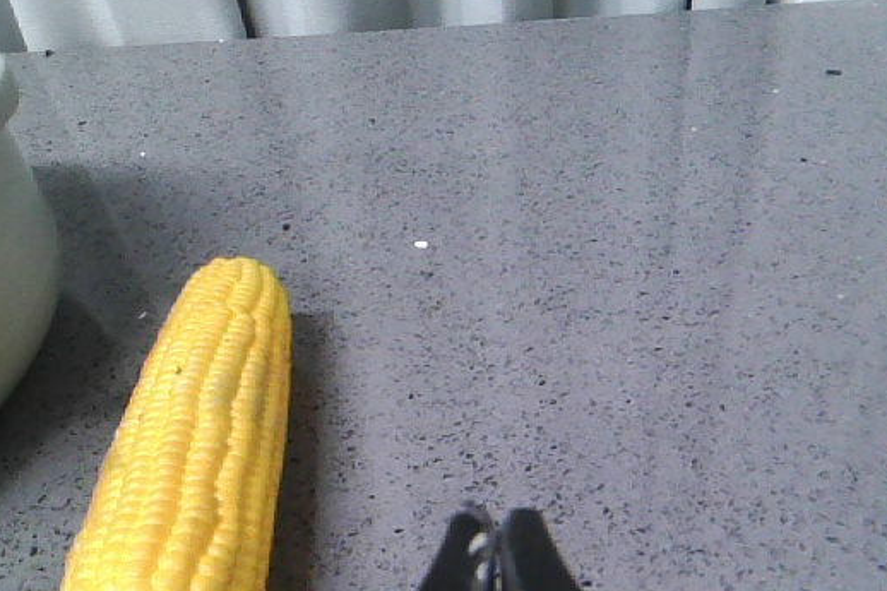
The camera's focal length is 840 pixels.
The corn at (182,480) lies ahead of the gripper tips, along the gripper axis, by 9.7 centimetres.
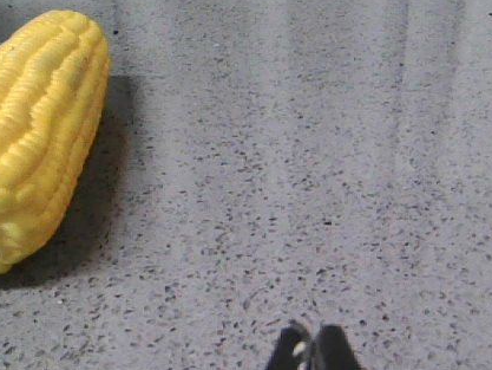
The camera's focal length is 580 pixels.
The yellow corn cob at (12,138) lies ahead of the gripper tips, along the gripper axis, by 7.5 centimetres.
